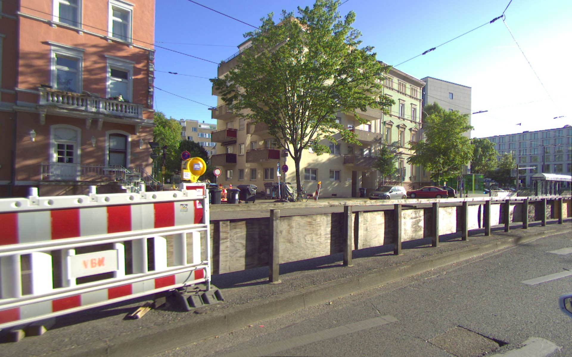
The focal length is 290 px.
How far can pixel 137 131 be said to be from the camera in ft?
60.6

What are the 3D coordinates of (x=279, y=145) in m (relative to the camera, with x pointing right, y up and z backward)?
(-0.67, 2.67, -22.82)

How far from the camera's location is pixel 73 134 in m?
16.5

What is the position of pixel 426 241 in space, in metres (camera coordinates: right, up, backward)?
(3.17, -1.34, -6.70)

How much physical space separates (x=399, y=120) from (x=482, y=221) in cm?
3490

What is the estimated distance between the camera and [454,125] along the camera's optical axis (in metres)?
34.4

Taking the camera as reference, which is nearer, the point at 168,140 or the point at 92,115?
the point at 92,115

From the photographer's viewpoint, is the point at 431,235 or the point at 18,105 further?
the point at 18,105

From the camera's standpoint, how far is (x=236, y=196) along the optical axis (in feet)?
69.7

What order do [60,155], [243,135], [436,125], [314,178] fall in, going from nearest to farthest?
[60,155] < [314,178] < [243,135] < [436,125]

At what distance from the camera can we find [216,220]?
3433mm

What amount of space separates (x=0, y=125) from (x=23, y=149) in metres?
1.67

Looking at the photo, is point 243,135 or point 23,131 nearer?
point 23,131

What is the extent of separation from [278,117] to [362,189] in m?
15.4

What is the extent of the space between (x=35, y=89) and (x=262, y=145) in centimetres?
1613

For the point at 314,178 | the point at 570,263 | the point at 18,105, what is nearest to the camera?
the point at 570,263

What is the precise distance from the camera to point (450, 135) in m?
34.1

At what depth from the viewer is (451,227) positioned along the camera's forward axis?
7112 millimetres

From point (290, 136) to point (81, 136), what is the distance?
13.3 m

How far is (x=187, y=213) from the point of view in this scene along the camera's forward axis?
10.4ft

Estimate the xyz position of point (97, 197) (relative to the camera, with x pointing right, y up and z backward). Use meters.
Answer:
(-10.34, -0.88, -15.88)

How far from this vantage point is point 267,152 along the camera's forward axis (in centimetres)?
2683

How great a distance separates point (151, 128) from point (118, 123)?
6.23 feet
